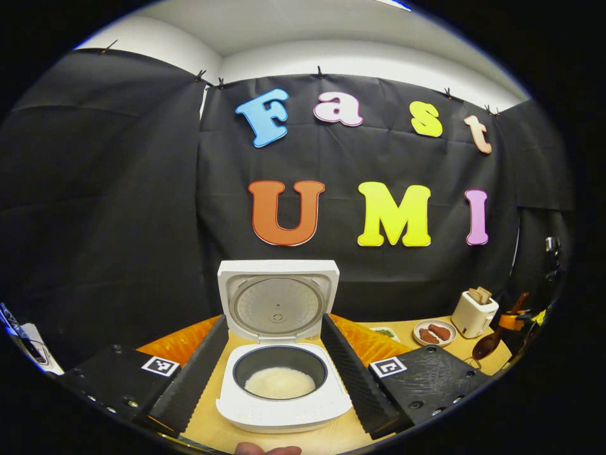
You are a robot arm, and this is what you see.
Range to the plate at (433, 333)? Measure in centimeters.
51.1
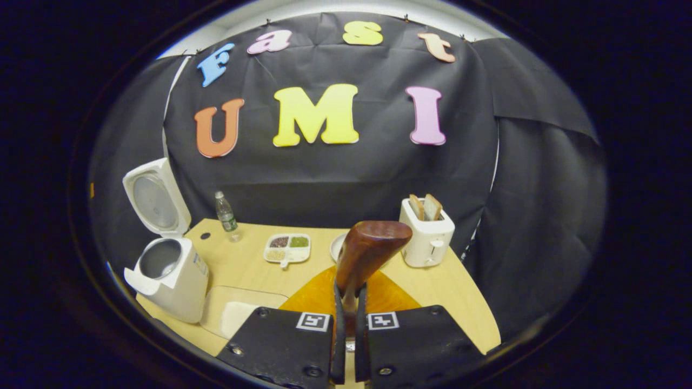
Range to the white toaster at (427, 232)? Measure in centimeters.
40.4
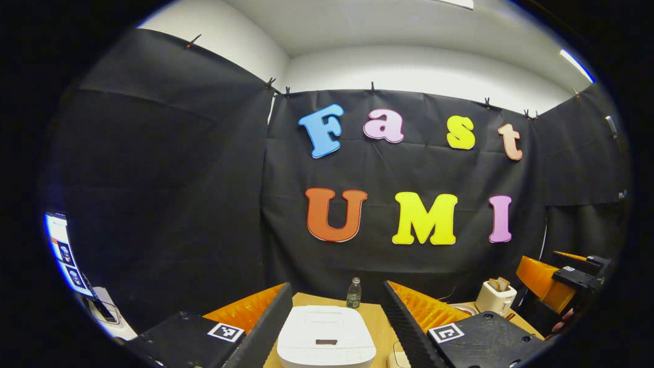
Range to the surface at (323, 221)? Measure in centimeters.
94.9
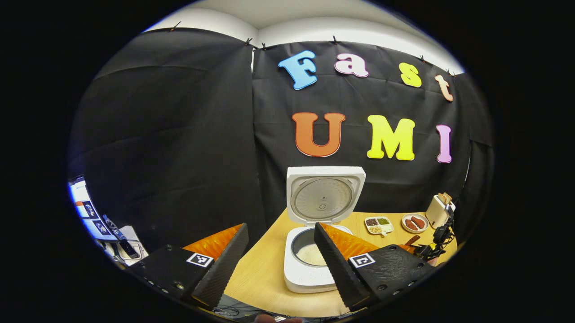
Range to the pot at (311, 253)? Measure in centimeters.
38.7
